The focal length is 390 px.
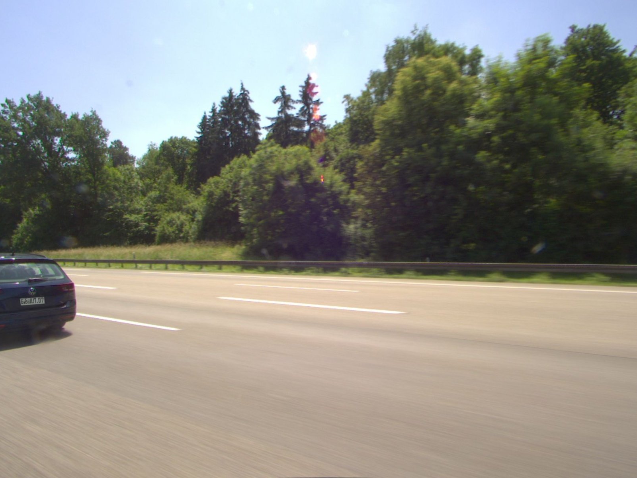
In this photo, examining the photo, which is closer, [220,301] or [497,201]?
[220,301]

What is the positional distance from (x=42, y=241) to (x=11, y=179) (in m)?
9.71

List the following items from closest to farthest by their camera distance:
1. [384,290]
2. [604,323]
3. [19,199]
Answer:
[604,323], [384,290], [19,199]

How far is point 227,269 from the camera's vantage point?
86.2ft

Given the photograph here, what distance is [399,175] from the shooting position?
1059 inches

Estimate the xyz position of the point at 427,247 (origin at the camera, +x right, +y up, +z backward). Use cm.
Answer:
(660, -47, -2342)

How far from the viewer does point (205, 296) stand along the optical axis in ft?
40.7

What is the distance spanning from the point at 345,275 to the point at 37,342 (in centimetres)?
1597

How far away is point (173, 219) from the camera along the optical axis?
4954 centimetres

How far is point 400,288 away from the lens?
14.6 m

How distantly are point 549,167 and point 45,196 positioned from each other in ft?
243

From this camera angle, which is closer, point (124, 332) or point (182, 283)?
point (124, 332)

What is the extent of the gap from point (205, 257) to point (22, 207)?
62.5 metres

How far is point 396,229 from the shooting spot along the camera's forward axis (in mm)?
25689

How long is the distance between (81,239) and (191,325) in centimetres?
6273

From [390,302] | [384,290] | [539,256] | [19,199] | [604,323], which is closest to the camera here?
[604,323]

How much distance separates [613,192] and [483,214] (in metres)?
6.12

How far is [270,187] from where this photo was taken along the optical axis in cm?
2884

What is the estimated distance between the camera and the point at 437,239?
23954mm

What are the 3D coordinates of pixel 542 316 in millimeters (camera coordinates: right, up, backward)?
(4906, -1645, -8461)

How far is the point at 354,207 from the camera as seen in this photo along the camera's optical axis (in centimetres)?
2977

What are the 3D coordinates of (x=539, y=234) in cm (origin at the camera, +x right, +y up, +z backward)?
(1178, 23, -2065)

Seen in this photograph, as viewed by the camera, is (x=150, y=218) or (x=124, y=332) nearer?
(x=124, y=332)
